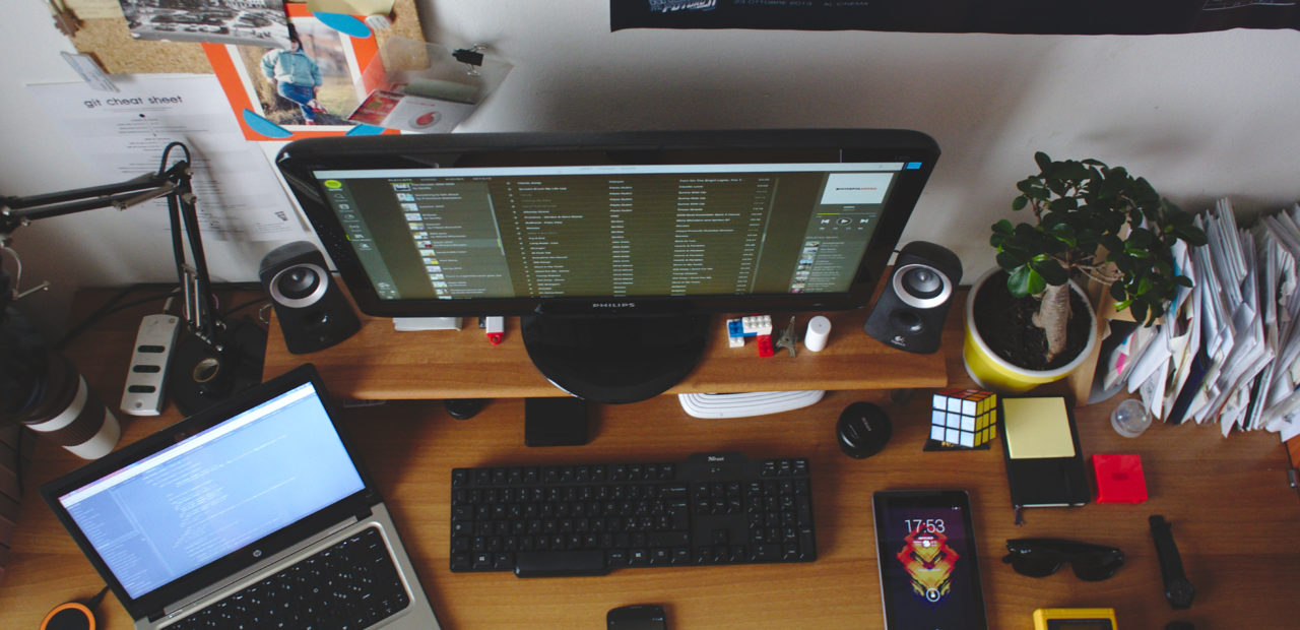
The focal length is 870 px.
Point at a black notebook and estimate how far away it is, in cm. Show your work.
Location: (1043, 453)
Edge pixels: (1027, 397), (1057, 505)
Size in the image = √((1057 − 1027)² + (505 − 397)²) = 112 px
True size ≈ 13.0 cm
Distance from the camera = focal length × true size ÷ size in the image = 870 × 13.0 ÷ 112 = 101.0 cm
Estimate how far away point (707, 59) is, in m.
0.831
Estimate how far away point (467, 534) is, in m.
0.985
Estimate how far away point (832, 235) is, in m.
0.837
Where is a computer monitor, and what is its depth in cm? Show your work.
Location: (608, 233)
Edge pixels: (317, 233), (900, 233)
Size in the image = 900 − 317 = 583 px
True size ≈ 54.5 cm
Distance from the camera = focal length × true size ÷ size in the image = 870 × 54.5 ÷ 583 = 81.3 cm
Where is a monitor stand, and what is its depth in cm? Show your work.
Location: (615, 353)
Edge pixels: (528, 353), (704, 353)
Size in the image = 704 − 528 = 176 px
True size ≈ 19.4 cm
Distance from the camera = focal length × true size ÷ size in the image = 870 × 19.4 ÷ 176 = 95.9 cm
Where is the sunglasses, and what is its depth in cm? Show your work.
Location: (1061, 554)
Edge pixels: (1003, 556), (1123, 563)
Size in the image = √((1123 − 1003)² + (563 − 556)²) = 120 px
True size ≈ 13.1 cm
Distance from the camera = focal length × true size ÷ size in the image = 870 × 13.1 ÷ 120 = 95.0 cm
